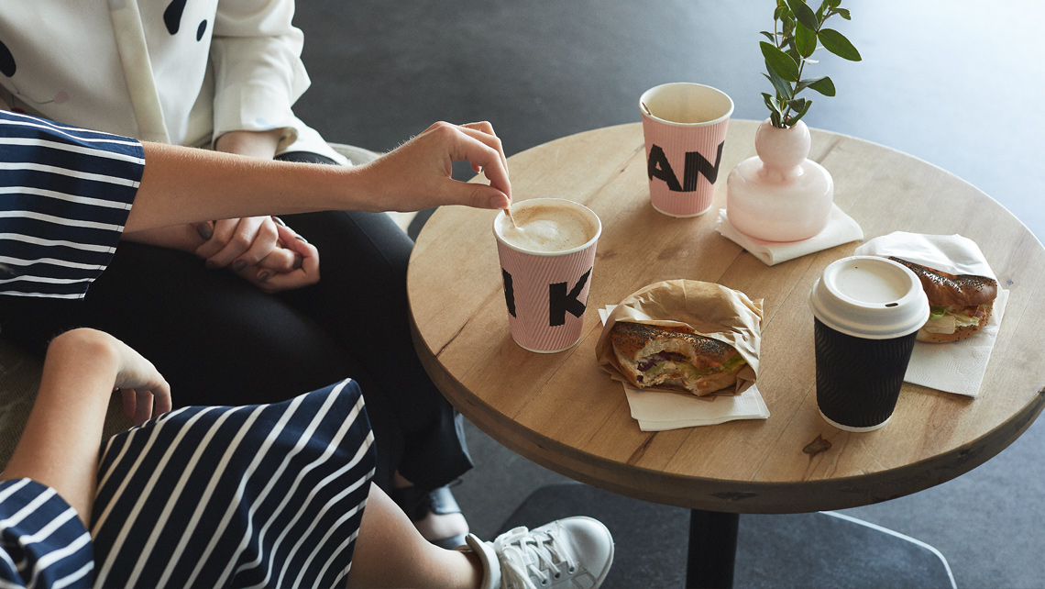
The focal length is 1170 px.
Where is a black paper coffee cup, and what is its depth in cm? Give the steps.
Pixel: (864, 338)
Edges: (852, 430), (874, 259)
Size in pixels = √((874 − 852)² + (430 − 259)²) = 172 px
Real size ≈ 12.9 cm
Depth = focal length × real size ÷ size in pixels = 1170 × 12.9 ÷ 172 = 87.8 cm
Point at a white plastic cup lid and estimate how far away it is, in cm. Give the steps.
Pixel: (870, 298)
Edges: (811, 291), (928, 306)
Size in pixels = √((928 − 811)² + (306 − 291)²) = 118 px
Real size ≈ 8.7 cm
Depth = focal length × real size ÷ size in pixels = 1170 × 8.7 ÷ 118 = 86.3 cm
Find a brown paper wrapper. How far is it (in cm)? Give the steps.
Pixel: (695, 318)
Edges: (607, 318), (760, 328)
Size in pixels = √((760 − 607)² + (328 − 318)²) = 153 px
Real size ≈ 12.6 cm
Depth = focal length × real size ÷ size in pixels = 1170 × 12.6 ÷ 153 = 96.4 cm
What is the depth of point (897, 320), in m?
0.849
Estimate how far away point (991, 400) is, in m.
0.940
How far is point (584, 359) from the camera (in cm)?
101.0
